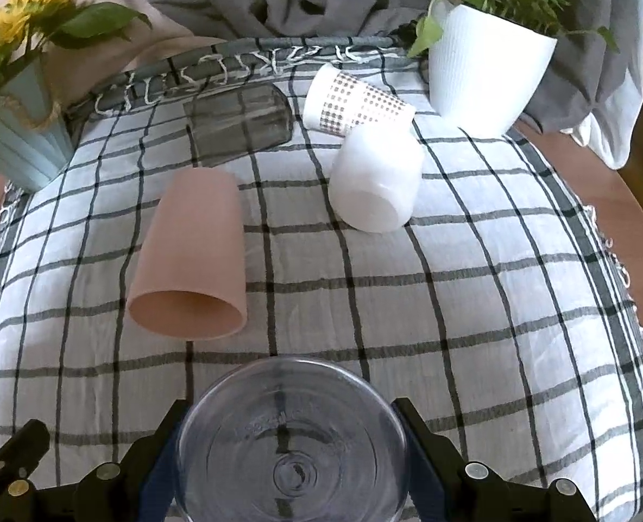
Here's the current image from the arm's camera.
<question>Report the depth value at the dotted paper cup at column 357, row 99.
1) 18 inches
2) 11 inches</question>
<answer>2</answer>
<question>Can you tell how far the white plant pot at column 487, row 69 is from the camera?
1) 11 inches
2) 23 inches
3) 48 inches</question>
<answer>1</answer>
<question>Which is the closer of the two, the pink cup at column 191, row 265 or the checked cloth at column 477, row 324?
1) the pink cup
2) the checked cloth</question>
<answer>1</answer>
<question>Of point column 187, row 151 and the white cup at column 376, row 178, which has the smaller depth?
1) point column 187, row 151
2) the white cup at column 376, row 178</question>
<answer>2</answer>
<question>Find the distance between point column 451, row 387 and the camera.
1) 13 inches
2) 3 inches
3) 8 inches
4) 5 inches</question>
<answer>3</answer>
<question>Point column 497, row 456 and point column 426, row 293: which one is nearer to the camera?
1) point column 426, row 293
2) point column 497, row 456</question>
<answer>2</answer>
